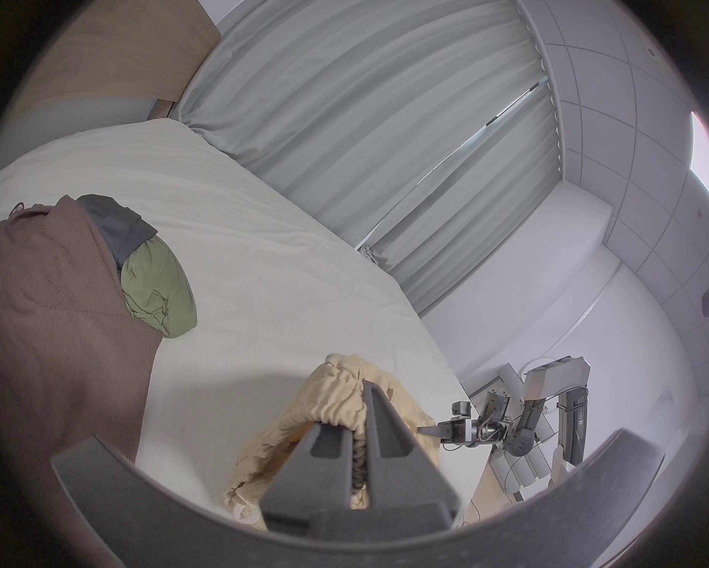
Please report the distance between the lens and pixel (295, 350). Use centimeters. 33 centimeters
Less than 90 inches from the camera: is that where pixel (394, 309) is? yes
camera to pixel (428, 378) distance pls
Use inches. 27 inches
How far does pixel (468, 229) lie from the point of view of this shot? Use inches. 63 inches
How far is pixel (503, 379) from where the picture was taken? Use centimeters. 165 centimeters
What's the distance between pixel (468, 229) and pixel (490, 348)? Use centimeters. 133 centimeters
